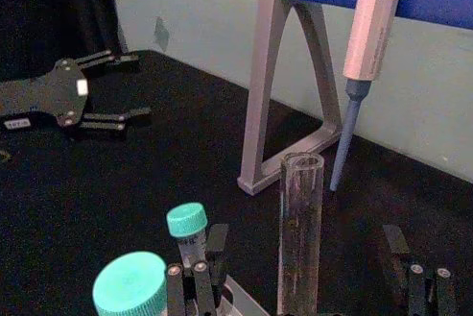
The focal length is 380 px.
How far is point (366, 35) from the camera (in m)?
0.255
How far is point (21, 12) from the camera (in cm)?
81.9
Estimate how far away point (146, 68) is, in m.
0.756
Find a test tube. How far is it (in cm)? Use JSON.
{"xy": [302, 168], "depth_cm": 13.3}
